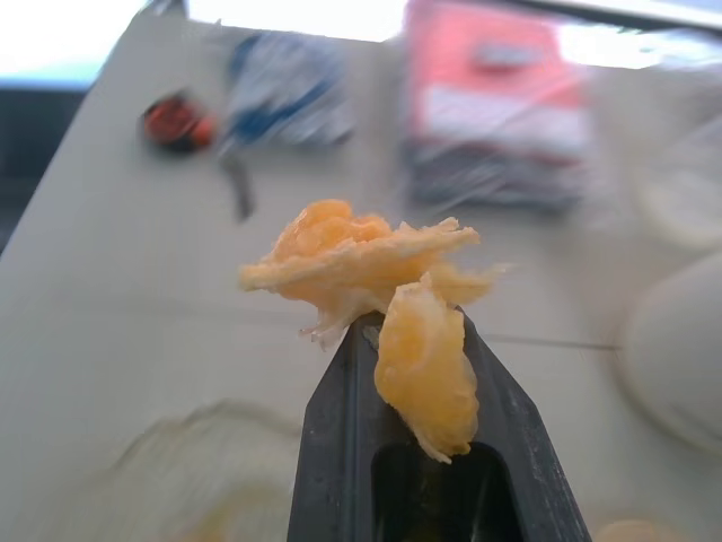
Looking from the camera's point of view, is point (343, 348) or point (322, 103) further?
point (322, 103)

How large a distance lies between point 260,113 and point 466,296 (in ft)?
1.312

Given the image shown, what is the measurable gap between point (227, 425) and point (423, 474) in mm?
266

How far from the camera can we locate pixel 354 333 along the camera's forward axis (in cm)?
7.9

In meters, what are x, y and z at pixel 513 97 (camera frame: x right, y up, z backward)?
(0.143, 0.162, -0.410)

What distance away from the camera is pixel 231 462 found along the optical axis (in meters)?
0.286

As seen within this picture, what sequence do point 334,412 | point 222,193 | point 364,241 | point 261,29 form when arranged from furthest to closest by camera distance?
1. point 261,29
2. point 222,193
3. point 364,241
4. point 334,412

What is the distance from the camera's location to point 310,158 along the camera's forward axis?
43.1cm

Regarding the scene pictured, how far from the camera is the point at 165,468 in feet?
0.898

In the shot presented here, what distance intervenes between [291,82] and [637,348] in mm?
379

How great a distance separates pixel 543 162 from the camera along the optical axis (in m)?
0.403

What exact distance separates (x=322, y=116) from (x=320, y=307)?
1.238 ft

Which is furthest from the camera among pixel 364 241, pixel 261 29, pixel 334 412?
pixel 261 29

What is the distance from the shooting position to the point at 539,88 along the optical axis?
0.420 m

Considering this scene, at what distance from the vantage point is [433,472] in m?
0.060

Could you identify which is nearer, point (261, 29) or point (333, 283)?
point (333, 283)

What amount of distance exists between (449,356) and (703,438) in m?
0.354

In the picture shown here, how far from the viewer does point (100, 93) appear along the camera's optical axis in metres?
0.457

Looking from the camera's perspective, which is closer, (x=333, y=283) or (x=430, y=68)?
(x=333, y=283)

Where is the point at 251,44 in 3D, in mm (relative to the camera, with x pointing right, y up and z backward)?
(-117, 245, -475)

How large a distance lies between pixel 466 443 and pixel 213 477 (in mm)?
267

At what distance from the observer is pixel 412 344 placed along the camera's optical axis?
63 mm

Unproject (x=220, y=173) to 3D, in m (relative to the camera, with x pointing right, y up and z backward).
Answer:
(-0.130, 0.092, -0.415)
